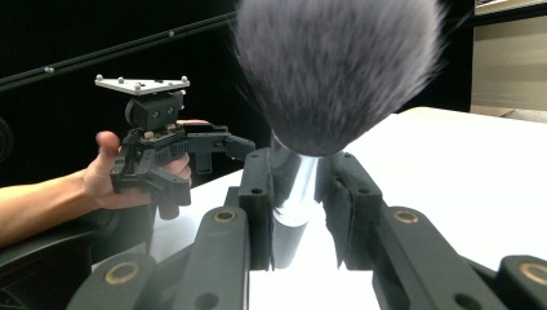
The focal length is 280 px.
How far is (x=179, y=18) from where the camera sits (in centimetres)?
105.6

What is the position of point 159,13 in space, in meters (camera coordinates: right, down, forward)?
(-0.419, -0.518, 1.026)

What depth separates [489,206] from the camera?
27.4 centimetres

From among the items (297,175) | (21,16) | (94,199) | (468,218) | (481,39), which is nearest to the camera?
(297,175)

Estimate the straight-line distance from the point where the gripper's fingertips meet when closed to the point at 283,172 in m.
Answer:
0.024

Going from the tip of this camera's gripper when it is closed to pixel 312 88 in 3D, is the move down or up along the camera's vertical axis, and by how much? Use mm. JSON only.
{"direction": "up", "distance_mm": 21}

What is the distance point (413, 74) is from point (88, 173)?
1.156 ft

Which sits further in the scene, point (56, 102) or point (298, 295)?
point (56, 102)

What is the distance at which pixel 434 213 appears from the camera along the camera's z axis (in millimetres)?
287

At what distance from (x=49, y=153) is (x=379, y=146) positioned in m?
1.138

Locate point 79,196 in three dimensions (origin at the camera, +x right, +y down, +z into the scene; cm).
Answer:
(-23.6, 5.2, 33.9)

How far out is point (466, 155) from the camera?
1.192ft

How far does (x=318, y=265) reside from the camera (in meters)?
0.272

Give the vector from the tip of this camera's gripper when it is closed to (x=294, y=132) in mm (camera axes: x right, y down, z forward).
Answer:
(-3, -12, -39)

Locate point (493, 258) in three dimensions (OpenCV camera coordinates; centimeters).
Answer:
(17.7, 8.4, 22.3)

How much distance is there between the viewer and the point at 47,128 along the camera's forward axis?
3.248 ft

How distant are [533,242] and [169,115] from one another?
34.9 cm

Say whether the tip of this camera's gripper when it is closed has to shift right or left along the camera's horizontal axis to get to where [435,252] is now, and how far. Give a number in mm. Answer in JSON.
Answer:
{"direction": "right", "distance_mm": 25}

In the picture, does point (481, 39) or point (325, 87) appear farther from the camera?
point (481, 39)

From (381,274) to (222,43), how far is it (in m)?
1.170

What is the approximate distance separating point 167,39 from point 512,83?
152.9 cm

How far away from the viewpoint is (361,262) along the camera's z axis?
82 mm

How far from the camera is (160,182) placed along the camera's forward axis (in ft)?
0.745

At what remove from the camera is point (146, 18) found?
1015 mm

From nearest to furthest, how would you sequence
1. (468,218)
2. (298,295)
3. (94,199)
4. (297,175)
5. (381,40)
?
(381,40)
(297,175)
(298,295)
(468,218)
(94,199)

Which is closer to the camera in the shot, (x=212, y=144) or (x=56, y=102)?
(x=212, y=144)

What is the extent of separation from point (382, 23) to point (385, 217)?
0.046 metres
